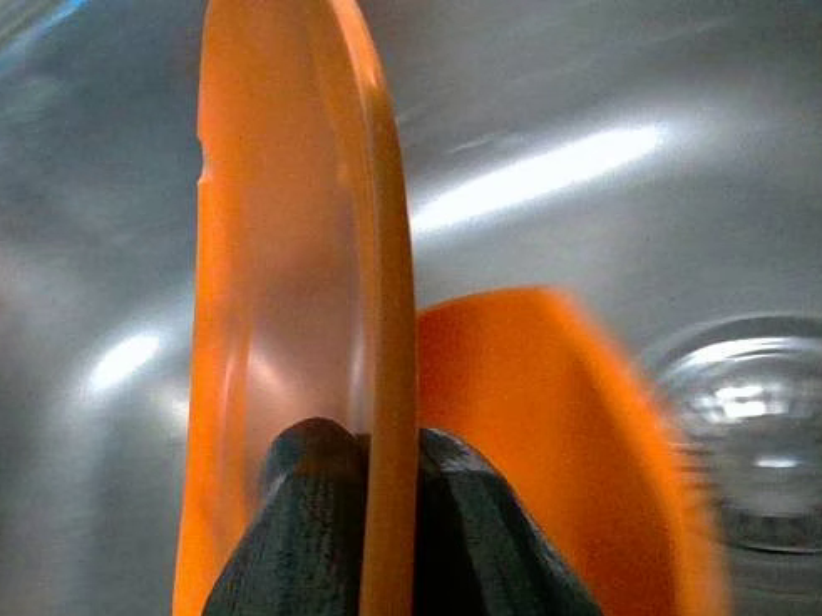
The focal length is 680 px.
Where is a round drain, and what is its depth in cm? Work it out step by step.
Location: (770, 442)
Opposite edges: (750, 317), (750, 549)
Apparent size = 549 − 317 = 232 px
True size ≈ 8.8 cm
Distance = focal length × true size ÷ apparent size = 680 × 8.8 ÷ 232 = 25.8 cm
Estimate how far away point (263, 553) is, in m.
0.066
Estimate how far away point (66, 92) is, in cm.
27.2
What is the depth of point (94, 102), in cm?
27.6
